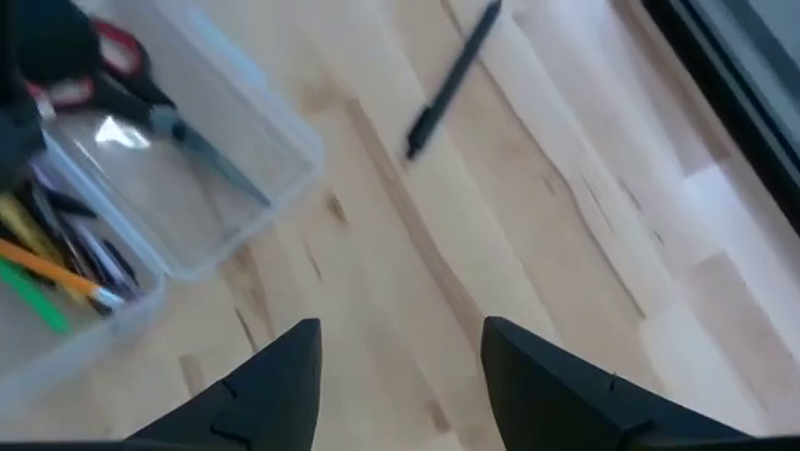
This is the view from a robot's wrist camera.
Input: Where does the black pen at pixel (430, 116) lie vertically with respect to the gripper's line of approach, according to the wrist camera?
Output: up by 3.6 cm
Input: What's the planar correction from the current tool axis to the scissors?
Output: left by 17.5 cm, up by 5.4 cm
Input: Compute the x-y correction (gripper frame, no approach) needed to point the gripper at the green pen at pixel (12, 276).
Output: left by 21.6 cm, down by 4.6 cm
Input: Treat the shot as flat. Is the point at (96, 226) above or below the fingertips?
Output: above
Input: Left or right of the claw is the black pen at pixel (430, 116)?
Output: right
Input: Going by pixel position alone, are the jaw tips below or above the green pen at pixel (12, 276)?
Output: below
